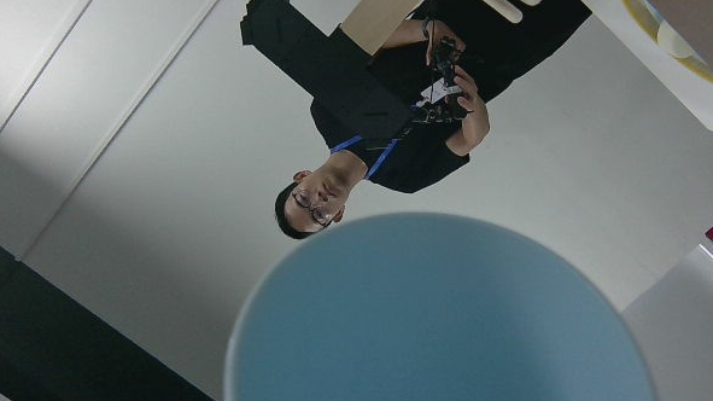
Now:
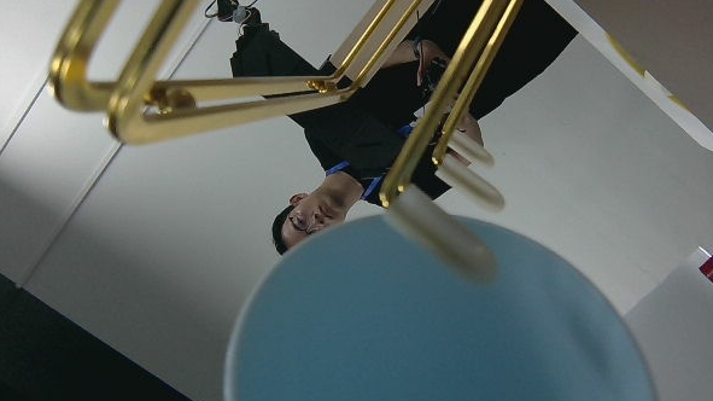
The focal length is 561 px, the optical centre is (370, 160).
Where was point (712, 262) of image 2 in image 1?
out of view
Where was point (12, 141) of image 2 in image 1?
[17, 112]
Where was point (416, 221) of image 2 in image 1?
moved
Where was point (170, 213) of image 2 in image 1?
[172, 190]
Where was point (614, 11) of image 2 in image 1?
out of view
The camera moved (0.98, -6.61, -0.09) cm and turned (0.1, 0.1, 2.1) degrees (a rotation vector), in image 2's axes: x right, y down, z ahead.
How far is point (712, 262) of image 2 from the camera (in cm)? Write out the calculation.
Same point in image 1: out of view, so can't triangulate
Estimated depth ≈ 78.9 cm
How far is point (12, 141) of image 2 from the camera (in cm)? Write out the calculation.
Same point in image 1: (17, 112)
Lens distortion: small
Corrected for the turn = (17, 112) rotated by (-0.1, -0.1, -2.1) degrees = (14, 126)
Disparity in y = 126 - 141 = -15 px
Pixels from centre = 126 - 160 = -34 px
Depth = (focal length * move down - pixels from centre * move ahead) / disparity = (561 * (-6.61) - (-34) * (-0.09)) / (-15) = (-3708.21 - 3.06) / (-15) = -3711.27 / (-15) = 247.4 cm
